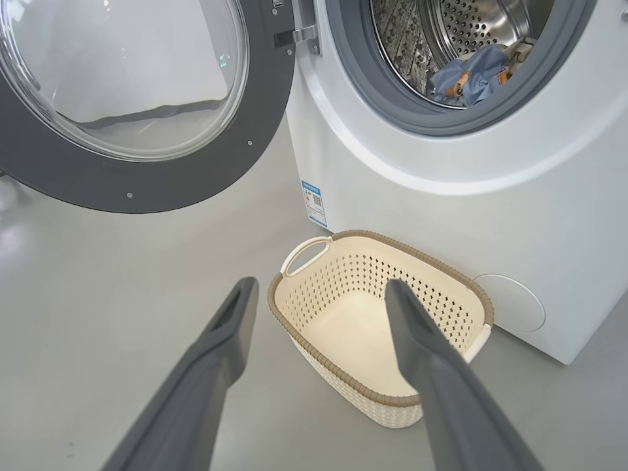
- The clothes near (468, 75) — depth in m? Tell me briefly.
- Roughly 0.445 m.
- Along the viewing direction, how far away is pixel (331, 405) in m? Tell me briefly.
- Roughly 0.458 m.
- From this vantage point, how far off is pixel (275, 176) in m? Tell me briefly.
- Approximately 1.032 m.
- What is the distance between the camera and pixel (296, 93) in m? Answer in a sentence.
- That's 0.564 m.
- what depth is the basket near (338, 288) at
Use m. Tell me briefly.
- Approximately 0.583 m.
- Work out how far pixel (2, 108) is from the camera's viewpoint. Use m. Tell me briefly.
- Estimated at 0.344 m.
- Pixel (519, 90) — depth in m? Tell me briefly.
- Depth: 0.320 m.
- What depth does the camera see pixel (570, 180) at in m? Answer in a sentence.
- I'd say 0.314 m.
